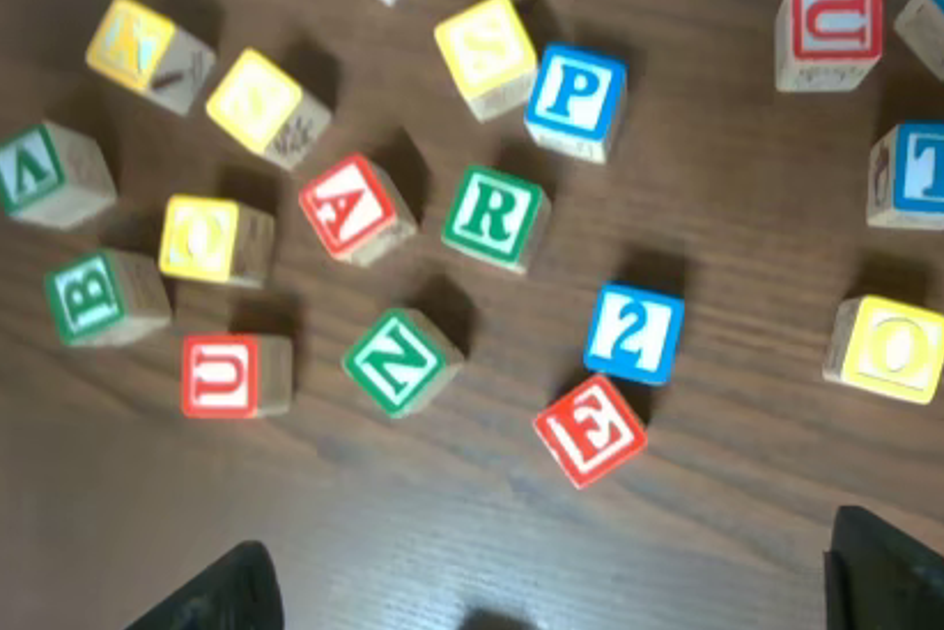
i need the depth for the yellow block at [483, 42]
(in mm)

272 mm.

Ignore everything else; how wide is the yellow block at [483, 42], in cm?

2.9 cm.

